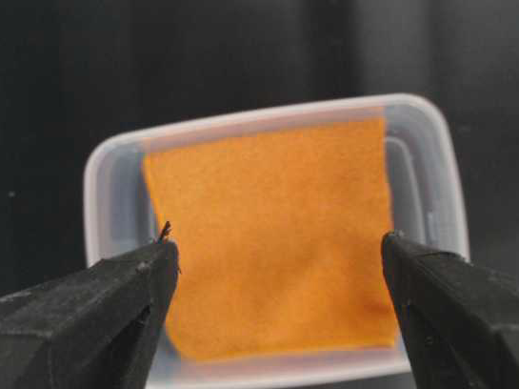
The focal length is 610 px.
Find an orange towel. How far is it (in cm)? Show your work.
Pixel: (278, 214)
Edge pixels: (262, 133), (279, 351)
Apparent span = √((279 − 262)² + (351 − 133)²) = 219 px
Actual span ≈ 13.0 cm
Distance from the camera = focal length × actual span / apparent span = 610 × 13.0 / 219 = 36.2 cm
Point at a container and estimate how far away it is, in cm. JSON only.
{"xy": [429, 212], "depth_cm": 37.6}
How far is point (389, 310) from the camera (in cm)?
34.9
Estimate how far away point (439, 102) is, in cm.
38.1
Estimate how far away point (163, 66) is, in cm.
39.7
